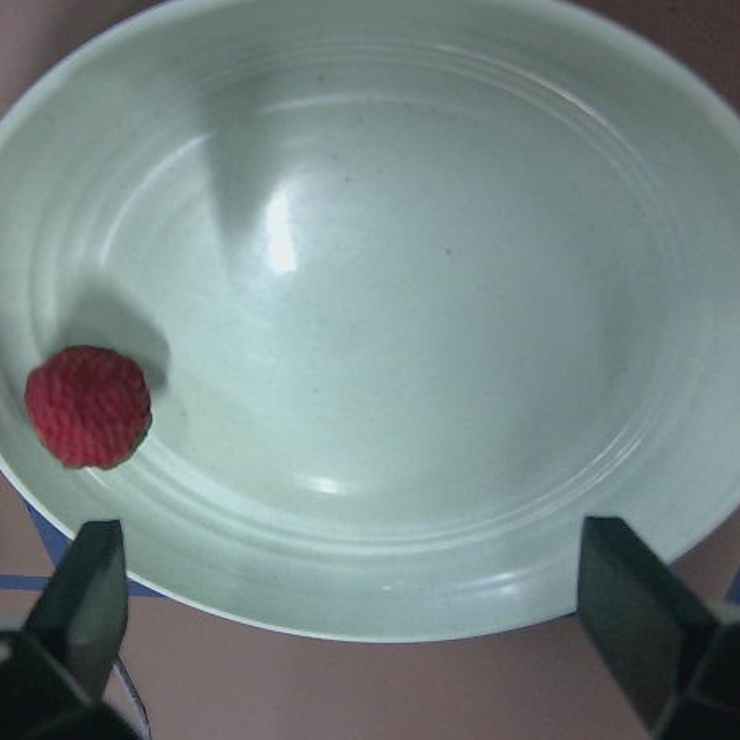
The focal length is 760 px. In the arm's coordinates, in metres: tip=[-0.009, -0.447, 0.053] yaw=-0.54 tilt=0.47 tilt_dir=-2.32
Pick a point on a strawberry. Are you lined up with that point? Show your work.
Strawberry: pixel (86, 395)
Where the gripper would land: (361, 379)
Gap right in the picture: about -0.070 m
Gap up in the picture: about 0.001 m
Picture right, in the arm's axes = (cos(yaw), sin(yaw)) = (cos(-0.54), sin(-0.54)) = (0.858, -0.514)
Picture up, in the arm's axes = (-sin(yaw), cos(yaw)) = (0.514, 0.858)
Move = gap right * picture right + gap up * picture up = -0.070 * (0.858, -0.514) + 0.001 * (0.514, 0.858) = (-0.060, 0.037) m
Target = tip + move = (-0.009, -0.447) + (-0.060, 0.037) = (-0.069, -0.410) m
Length of the move = sqrt((-0.060)^2 + 0.037^2) = 0.070 m
Lined up (within 0.02 m)? 0.070 >= 0.02, so no
